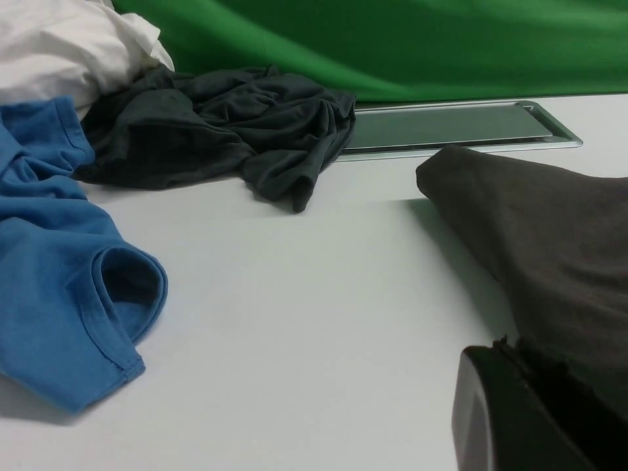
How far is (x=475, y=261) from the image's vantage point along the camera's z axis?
42.4 cm

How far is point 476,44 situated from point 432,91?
0.063 meters

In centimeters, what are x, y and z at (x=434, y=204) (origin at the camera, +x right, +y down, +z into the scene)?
(9.5, -2.5, 47.3)

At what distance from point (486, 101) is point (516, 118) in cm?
5.0

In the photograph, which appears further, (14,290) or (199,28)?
(199,28)

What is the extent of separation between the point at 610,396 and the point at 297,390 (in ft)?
0.807

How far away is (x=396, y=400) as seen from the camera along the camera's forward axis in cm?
32.3

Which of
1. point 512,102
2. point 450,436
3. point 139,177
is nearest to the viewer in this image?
point 450,436

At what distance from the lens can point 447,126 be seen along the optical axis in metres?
0.615

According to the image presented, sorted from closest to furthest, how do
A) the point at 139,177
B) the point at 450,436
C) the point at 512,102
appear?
1. the point at 450,436
2. the point at 139,177
3. the point at 512,102

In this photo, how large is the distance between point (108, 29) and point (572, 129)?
0.450 m

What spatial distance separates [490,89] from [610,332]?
1.335ft

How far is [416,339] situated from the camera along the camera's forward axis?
36.1cm

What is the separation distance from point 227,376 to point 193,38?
37.9 centimetres

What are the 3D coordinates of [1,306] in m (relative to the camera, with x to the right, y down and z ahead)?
(-0.185, 0.042, 0.343)

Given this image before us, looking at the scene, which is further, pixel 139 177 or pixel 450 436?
pixel 139 177

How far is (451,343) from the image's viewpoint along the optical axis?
35.8cm

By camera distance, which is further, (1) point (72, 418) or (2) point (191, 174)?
(2) point (191, 174)

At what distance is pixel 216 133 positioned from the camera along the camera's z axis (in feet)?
1.626

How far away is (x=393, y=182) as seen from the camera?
1.725 ft

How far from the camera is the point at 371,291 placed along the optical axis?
0.401 meters

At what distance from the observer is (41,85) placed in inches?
18.50

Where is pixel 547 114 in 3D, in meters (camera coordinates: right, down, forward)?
(0.242, -0.126, 0.632)
